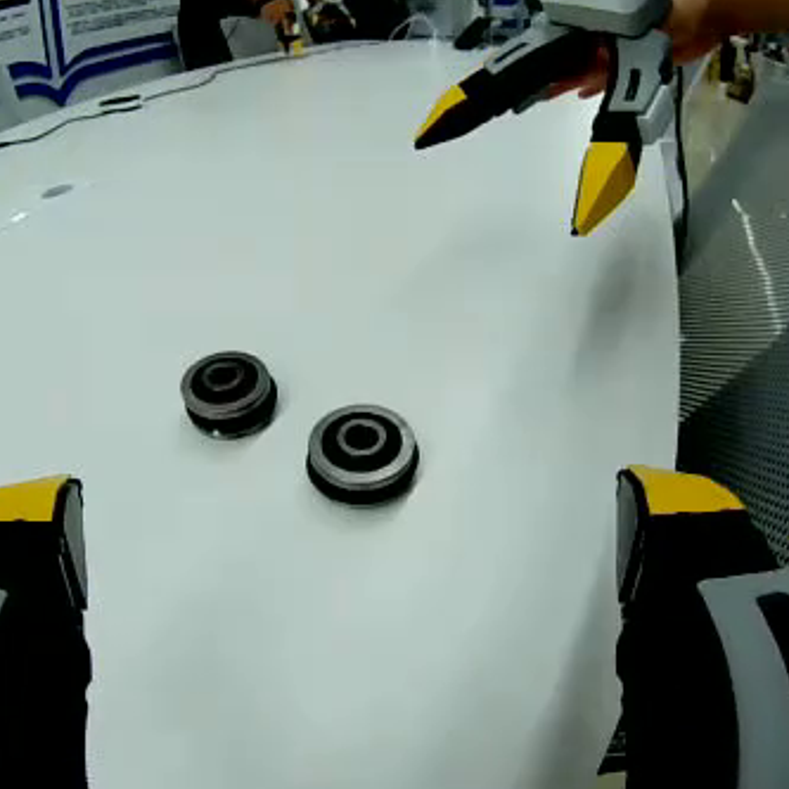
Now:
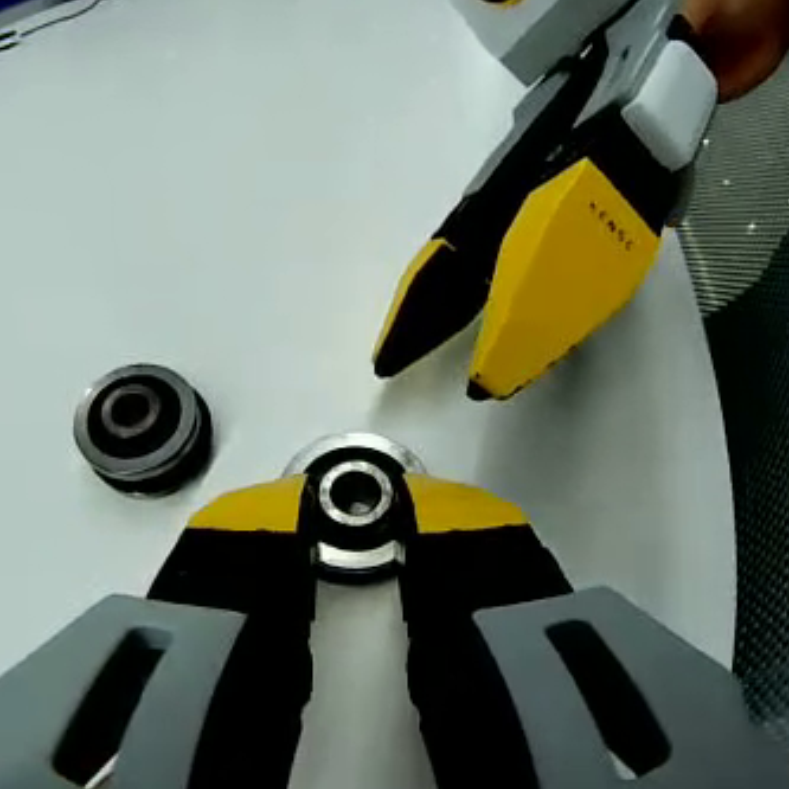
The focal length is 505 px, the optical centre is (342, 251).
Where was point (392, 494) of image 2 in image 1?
[385, 438]
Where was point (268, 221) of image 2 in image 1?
[343, 272]
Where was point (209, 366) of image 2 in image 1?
[283, 363]
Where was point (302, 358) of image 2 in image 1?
[350, 365]
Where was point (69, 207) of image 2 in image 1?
[189, 248]
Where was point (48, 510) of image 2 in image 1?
[148, 440]
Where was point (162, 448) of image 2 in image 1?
[242, 399]
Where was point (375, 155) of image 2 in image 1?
[436, 230]
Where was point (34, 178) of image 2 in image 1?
[160, 223]
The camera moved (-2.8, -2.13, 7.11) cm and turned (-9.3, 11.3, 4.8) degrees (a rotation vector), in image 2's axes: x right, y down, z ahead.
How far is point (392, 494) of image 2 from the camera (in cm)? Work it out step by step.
In image 1: (385, 438)
Lens distortion: too large to triangulate
Depth: about 11.9 cm
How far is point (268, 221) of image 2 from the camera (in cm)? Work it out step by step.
In image 1: (343, 272)
Lens distortion: small
Without the rotation = (343, 272) rotated by (9.3, -11.3, -4.8) degrees = (240, 193)
Shift in x = 240 - 268 = -28 px
Pixels from centre = 240 - 342 = -102 px
Depth = (focal length * move right - pixels from centre * move ahead) / shift = (505 * (-2.8) - (-102) * 7.11) / (-28) = (-1414 - (-725.22)) / (-28) = -688.78 / (-28) = 24.6 cm
